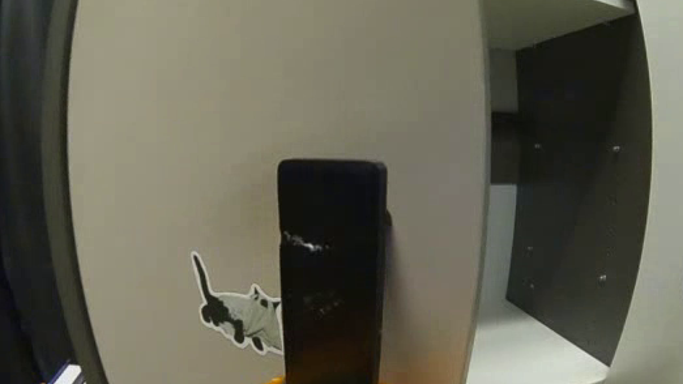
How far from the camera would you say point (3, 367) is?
0.668 feet

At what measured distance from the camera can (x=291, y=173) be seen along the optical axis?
100 mm

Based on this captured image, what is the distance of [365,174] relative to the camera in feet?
0.320

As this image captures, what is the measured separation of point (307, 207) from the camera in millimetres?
100

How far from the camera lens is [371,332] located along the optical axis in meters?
0.102

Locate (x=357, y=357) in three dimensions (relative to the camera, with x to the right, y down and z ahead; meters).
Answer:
(0.004, 0.049, 0.102)

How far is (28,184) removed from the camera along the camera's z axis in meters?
0.228

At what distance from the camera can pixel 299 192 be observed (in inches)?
3.94

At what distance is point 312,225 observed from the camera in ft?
0.331

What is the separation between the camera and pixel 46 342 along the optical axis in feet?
0.769
